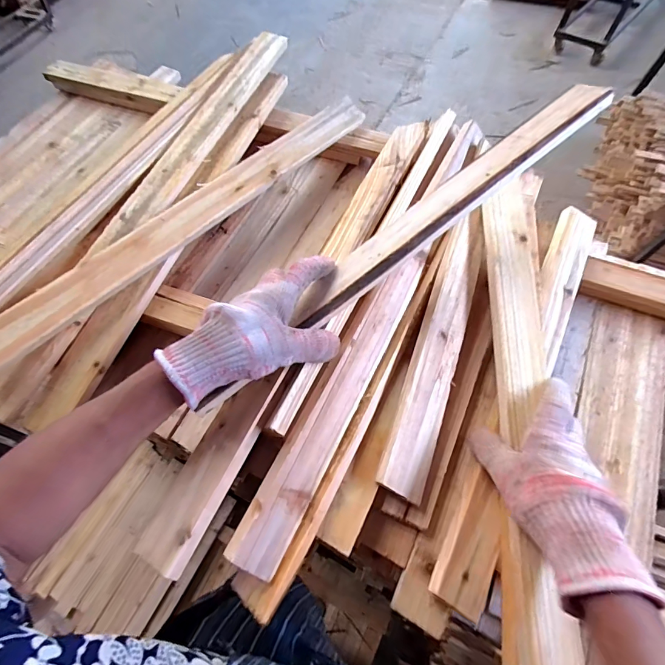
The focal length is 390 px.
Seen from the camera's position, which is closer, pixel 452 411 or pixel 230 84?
pixel 452 411

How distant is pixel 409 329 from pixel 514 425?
126mm

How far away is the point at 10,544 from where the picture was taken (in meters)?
0.254

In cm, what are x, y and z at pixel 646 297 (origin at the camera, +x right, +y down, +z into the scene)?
(37.5, -4.5, 52.0)

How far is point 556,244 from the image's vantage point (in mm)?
508

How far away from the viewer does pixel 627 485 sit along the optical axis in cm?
44.7

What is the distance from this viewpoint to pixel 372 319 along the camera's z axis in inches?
15.33

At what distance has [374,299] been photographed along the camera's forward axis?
0.395m

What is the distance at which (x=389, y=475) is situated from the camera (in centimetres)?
35.1

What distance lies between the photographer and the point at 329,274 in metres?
0.376

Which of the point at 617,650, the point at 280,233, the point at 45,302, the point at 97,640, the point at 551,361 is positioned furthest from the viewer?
the point at 280,233

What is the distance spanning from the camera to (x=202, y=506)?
294mm

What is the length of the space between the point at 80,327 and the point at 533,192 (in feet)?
1.913

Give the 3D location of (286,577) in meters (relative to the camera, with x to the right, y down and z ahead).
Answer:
(-0.038, 0.189, 0.308)

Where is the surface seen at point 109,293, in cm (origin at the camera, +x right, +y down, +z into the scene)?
(-23.5, -4.1, 37.9)

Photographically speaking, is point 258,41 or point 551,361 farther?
point 258,41

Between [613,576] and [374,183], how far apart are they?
40.4 cm

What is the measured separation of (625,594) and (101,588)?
120.2 centimetres

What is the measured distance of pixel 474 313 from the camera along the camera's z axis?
1.494ft

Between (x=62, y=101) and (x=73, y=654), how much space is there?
0.766 m

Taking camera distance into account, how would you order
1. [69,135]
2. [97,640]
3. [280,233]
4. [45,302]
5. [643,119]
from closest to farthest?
[97,640], [45,302], [280,233], [69,135], [643,119]

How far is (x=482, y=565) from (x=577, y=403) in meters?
0.228

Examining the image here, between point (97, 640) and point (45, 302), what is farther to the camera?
point (45, 302)
